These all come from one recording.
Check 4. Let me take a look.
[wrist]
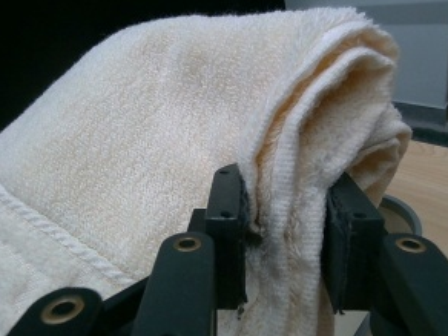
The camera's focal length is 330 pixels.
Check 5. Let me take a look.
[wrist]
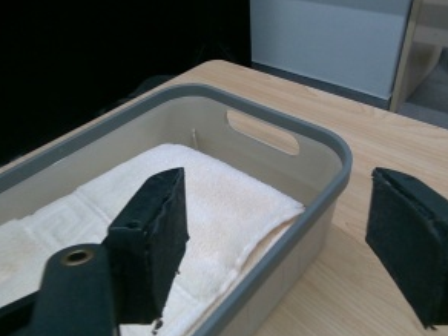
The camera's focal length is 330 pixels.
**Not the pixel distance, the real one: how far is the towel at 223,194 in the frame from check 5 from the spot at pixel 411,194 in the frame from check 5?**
Roughly 20.6 centimetres in a straight line.

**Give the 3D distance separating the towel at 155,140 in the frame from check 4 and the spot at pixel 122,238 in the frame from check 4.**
approx 2.9 centimetres

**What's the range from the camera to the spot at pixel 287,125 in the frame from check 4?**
7.9 centimetres or so.

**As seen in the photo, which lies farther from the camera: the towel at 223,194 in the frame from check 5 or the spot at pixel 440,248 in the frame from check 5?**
The towel at 223,194 in the frame from check 5 lies farther out.

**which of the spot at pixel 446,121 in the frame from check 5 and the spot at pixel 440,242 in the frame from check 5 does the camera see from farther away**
It's the spot at pixel 446,121 in the frame from check 5.

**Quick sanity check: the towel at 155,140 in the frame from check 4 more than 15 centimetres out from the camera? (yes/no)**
No

